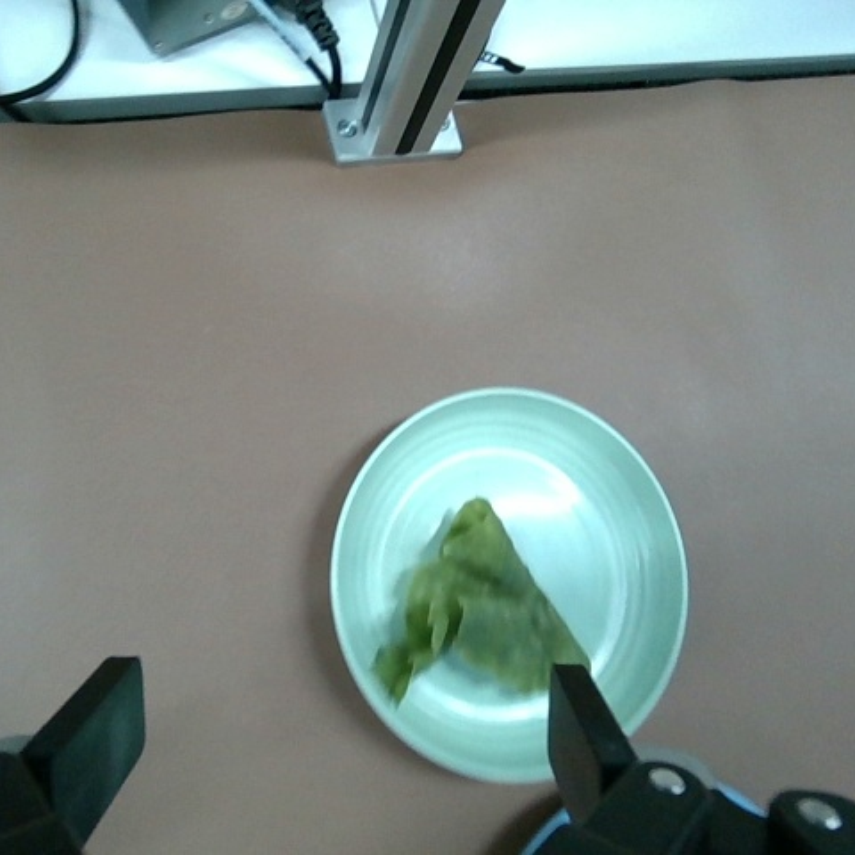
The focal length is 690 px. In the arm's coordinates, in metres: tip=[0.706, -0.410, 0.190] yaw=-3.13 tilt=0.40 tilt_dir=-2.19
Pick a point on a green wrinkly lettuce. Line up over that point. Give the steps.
Green wrinkly lettuce: pixel (474, 604)
Where the gripper would land: (280, 647)
Gap right in the image: about 0.092 m
Gap up in the image: about 0.019 m
Image right, in the arm's axes = (cos(yaw), sin(yaw)) = (cos(-3.13), sin(-3.13)) = (-1.000, -0.012)
Image up, in the arm's axes = (-sin(yaw), cos(yaw)) = (0.012, -1.000)
Move = gap right * image right + gap up * image up = 0.092 * (-1.000, -0.012) + 0.019 * (0.012, -1.000) = (-0.092, -0.020) m
Goal = tip + move = (0.706, -0.410) + (-0.092, -0.020) = (0.614, -0.430) m
Distance to move = sqrt((-0.092)^2 + (-0.020)^2) = 0.094 m
Lined up before the move (within 0.02 m)? 0.094 >= 0.02, so no
